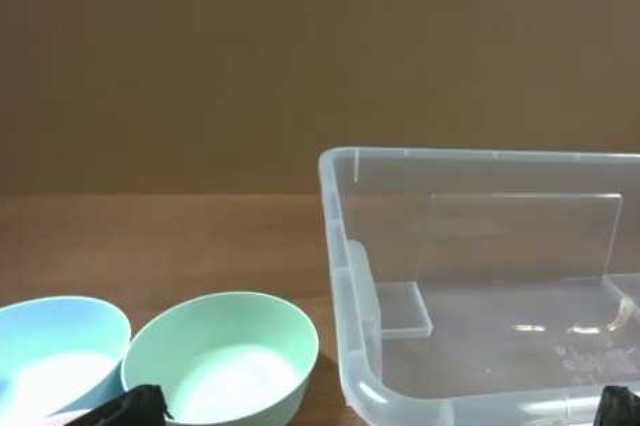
Using clock directions with 12 straight ahead, is the blue bowl @ (31, 357) nearer 3 o'clock or 9 o'clock for someone in front of the camera facing it?
Answer: 3 o'clock
Which edge of the image, left or right, is the pale green cup closer to than the gripper is?
Answer: Left
To slide the blue bowl @ (31, 357) away from the centre of the photo, which side of it should you push on, right or left?
Answer: Right
To get the container @ (549, 276) out of the picture by the longest sideways route, do I slide it left or right?
Answer: Left
